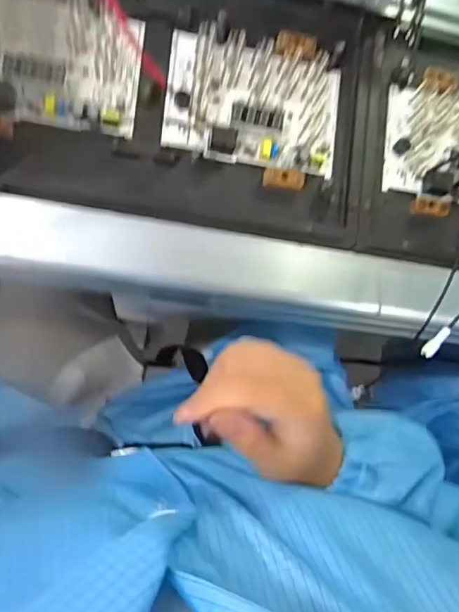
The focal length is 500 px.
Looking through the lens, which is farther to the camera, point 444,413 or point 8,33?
point 444,413

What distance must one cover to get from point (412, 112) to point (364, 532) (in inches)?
13.57

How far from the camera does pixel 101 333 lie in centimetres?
55.8

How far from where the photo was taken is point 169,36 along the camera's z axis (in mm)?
413

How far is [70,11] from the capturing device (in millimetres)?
384

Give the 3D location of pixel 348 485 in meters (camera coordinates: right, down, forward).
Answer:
(0.075, 0.114, 0.305)

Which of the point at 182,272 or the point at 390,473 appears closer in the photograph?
the point at 390,473

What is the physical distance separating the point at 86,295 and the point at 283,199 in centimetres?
25.0

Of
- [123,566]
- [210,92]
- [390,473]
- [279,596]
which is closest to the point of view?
[123,566]

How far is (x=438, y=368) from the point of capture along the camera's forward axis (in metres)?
0.723

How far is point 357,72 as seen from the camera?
431 millimetres

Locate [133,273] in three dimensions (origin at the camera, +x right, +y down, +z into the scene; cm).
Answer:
(-9.9, -3.1, 53.0)

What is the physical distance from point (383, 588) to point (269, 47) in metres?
0.378

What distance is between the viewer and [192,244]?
1.708ft

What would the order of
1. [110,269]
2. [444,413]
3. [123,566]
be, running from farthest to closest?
1. [444,413]
2. [110,269]
3. [123,566]

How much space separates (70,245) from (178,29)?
0.693 feet

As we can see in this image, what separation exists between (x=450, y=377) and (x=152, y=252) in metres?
0.467

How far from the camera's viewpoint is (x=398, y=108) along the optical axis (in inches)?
17.38

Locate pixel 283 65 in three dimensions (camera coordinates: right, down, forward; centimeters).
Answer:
(4.3, -18.7, 41.7)

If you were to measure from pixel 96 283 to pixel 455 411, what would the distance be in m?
0.520

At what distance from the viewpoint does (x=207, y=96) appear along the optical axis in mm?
407

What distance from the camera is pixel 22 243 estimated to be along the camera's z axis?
1.577 feet

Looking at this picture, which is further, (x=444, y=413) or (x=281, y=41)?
(x=444, y=413)
